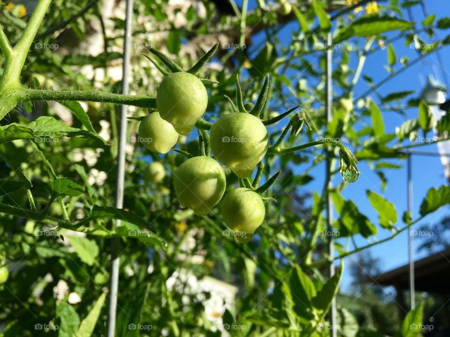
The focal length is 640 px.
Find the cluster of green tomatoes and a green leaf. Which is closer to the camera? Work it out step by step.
Cluster of green tomatoes: at (224, 145), depth ≈ 22.4 cm
Green leaf: at (372, 26), depth ≈ 41.7 cm
Comparison: 22.4 < 41.7
Closer: cluster of green tomatoes
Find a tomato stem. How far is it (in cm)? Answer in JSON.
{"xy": [87, 97], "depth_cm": 21.9}
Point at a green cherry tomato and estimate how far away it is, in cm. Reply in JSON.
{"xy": [239, 142], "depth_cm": 22.1}
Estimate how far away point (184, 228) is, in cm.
59.1
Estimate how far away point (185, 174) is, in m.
0.24
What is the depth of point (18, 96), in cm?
22.7
